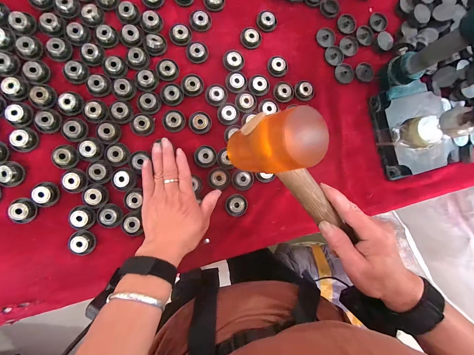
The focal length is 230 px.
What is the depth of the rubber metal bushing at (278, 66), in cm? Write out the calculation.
Edges: (277, 56), (277, 77)
Real span: about 3.5 cm
Apparent span = 77 - 56 = 21 px
Depth = focal length * real span / apparent span = 230 * 3.5 / 21 = 38.3 cm
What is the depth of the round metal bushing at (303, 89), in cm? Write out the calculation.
Edges: (304, 80), (304, 101)
Real span: about 3.4 cm
Apparent span = 101 - 80 = 21 px
Depth = focal length * real span / apparent span = 230 * 3.4 / 21 = 37.2 cm
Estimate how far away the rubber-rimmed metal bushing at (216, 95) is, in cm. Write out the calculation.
Edges: (205, 95), (227, 95)
Real span: about 3.4 cm
Apparent span = 227 - 205 = 22 px
Depth = focal length * real span / apparent span = 230 * 3.4 / 22 = 35.5 cm
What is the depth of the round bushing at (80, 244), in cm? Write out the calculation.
Edges: (68, 243), (96, 243)
Real span: about 3.9 cm
Apparent span = 96 - 68 = 28 px
Depth = focal length * real span / apparent span = 230 * 3.9 / 28 = 32.0 cm
